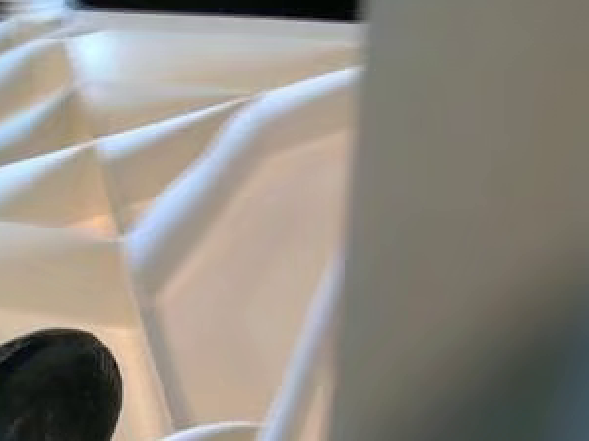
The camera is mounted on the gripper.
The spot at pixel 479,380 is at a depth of 6 cm.
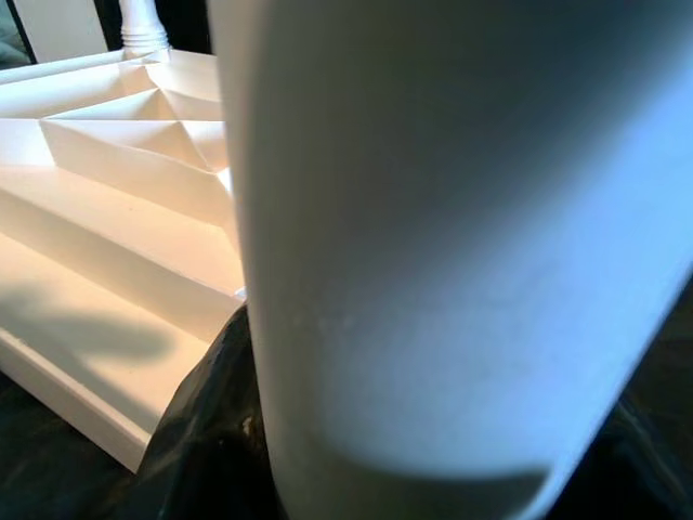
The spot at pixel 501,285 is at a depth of 5 cm.
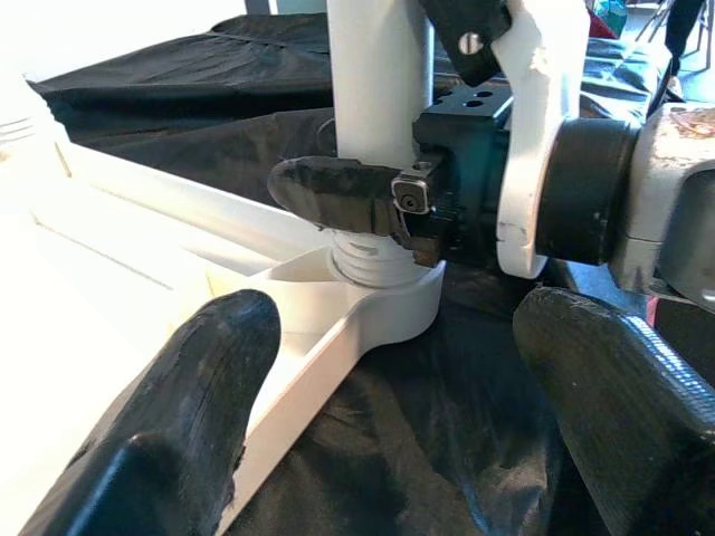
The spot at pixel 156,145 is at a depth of 34 cm.
